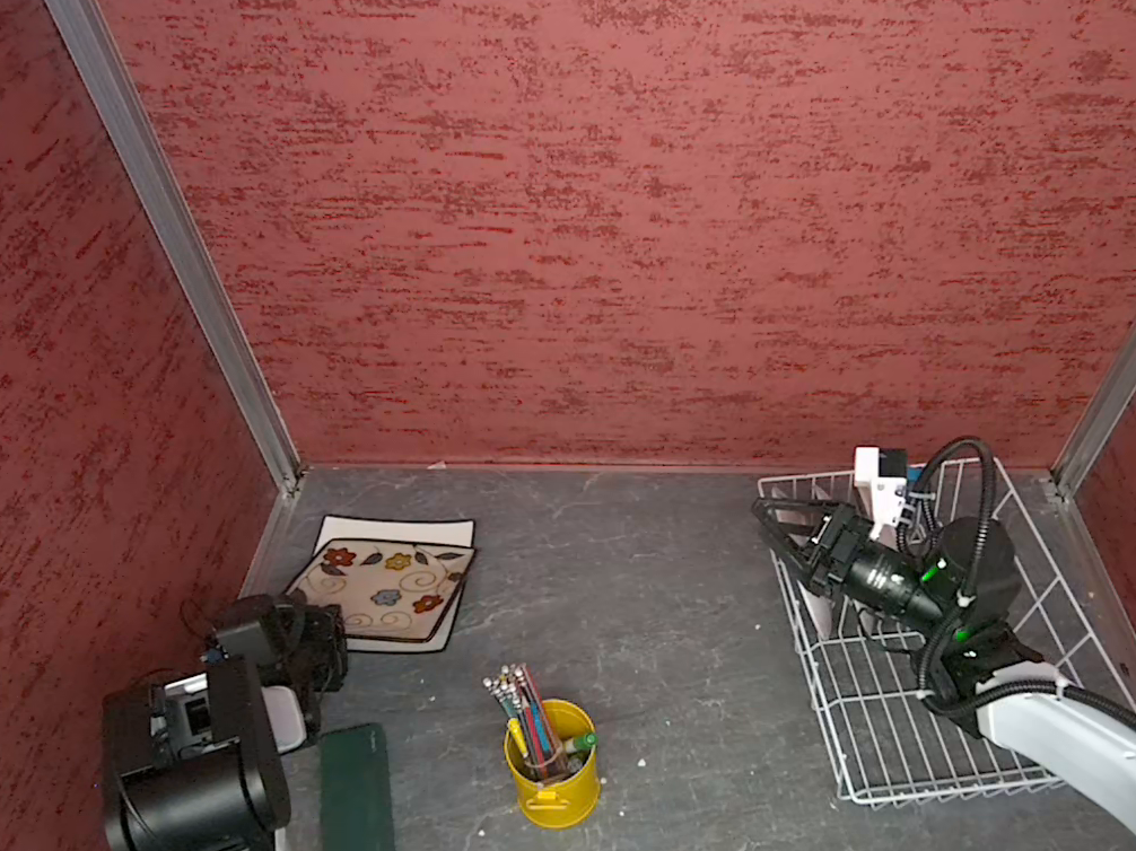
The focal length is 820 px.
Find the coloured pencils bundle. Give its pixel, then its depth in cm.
(543, 751), 84.2 cm
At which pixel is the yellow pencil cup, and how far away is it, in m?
(564, 801), 0.827 m
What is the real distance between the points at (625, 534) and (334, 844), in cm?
54.3
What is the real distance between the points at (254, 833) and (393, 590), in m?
0.545
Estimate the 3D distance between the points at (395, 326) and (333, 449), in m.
0.271
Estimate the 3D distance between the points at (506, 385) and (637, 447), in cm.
22.4
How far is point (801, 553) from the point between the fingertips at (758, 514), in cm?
8.9
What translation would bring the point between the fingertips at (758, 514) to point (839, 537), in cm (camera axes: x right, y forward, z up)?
6.0, -7.6, -2.4
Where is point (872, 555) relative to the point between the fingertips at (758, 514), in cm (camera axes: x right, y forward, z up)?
9.4, -5.6, -3.9
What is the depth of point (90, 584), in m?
0.831
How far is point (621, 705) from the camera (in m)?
0.992
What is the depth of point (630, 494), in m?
1.226
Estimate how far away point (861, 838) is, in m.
0.891
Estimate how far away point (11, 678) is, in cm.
72.6
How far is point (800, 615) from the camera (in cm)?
94.6
